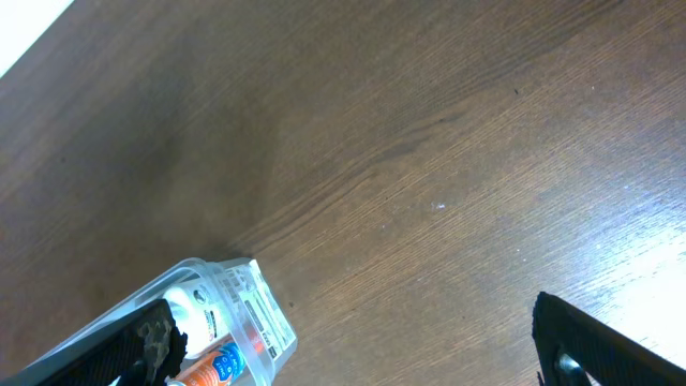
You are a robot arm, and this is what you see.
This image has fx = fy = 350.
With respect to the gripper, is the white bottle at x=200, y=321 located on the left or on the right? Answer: left
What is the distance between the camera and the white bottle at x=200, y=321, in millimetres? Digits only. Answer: 288
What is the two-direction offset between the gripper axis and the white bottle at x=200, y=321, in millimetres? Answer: left 116, down 146
